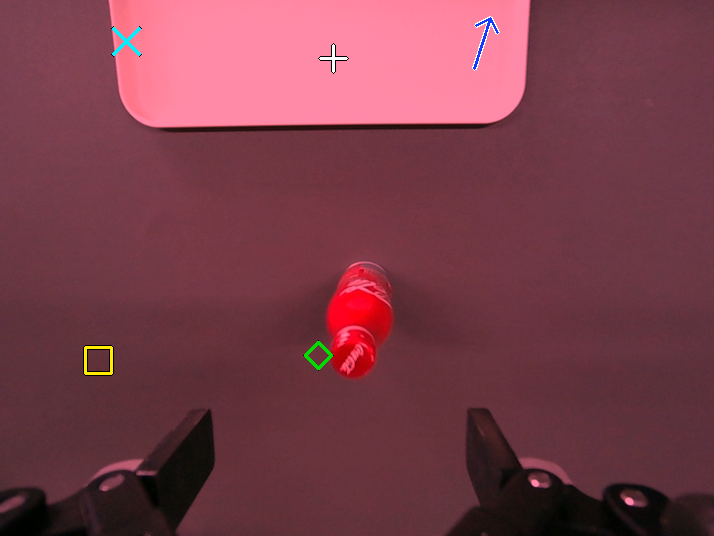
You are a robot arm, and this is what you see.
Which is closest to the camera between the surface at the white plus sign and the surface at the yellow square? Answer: The surface at the white plus sign is nearer.
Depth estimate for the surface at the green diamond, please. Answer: It's about 46.5 centimetres away.
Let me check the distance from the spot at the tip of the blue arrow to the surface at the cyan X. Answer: About 34.2 centimetres, straight-line.
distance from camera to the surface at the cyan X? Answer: The camera is 40.4 centimetres from the surface at the cyan X.
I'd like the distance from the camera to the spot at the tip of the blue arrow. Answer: The spot at the tip of the blue arrow sits about 39.4 centimetres away.
